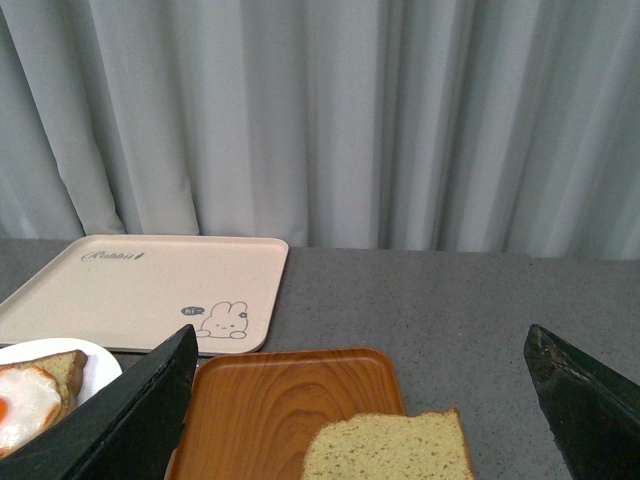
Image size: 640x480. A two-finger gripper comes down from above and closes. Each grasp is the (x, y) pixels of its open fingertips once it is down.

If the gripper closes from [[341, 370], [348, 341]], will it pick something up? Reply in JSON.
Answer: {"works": true}

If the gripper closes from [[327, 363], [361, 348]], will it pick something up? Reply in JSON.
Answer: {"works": false, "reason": "slips"}

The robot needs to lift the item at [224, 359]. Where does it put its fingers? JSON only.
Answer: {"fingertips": [[306, 367], [315, 348]]}

